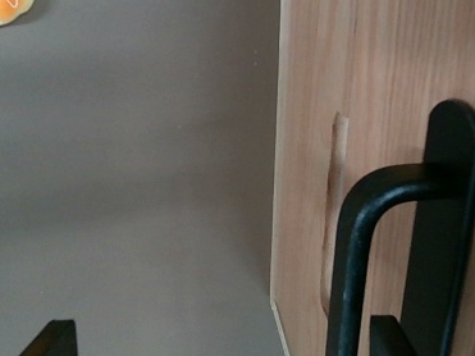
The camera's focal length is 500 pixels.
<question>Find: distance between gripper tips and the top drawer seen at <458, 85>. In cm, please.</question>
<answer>10.2</answer>
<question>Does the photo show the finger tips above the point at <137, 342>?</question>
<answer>yes</answer>
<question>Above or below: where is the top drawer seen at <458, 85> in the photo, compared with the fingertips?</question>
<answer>above</answer>
